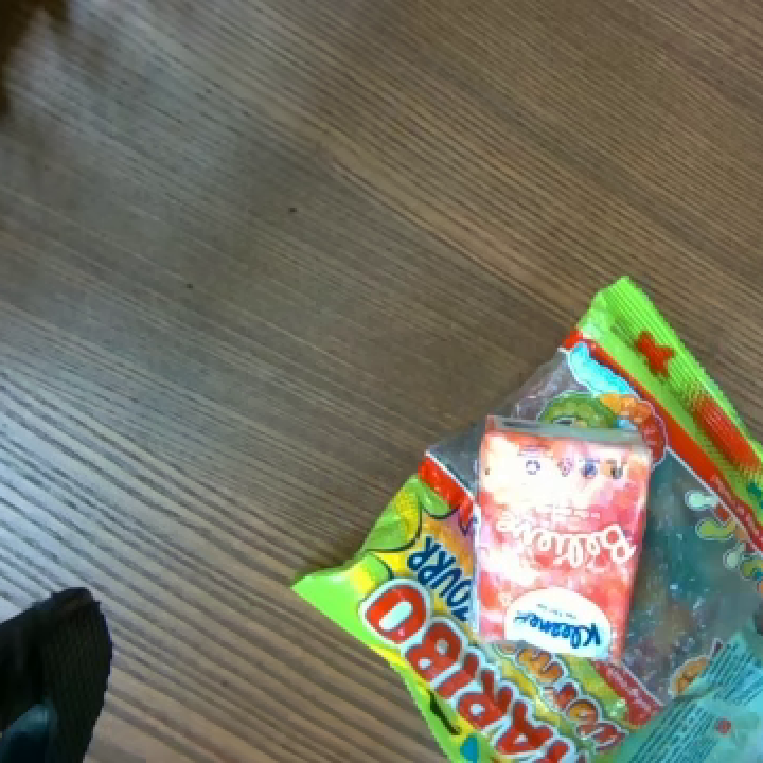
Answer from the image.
Question: Checking alignment with the pink packet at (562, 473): does the arm go left or right?
Answer: right

Question: Tell me the sideways offset of the Haribo bag at (520, 702) relative to the end effector.
Answer: 2.5 cm to the right, more or less.

Question: Looking through the wrist camera, do I go up or down to face the Haribo bag at (520, 702) head-on?
Answer: It's down.

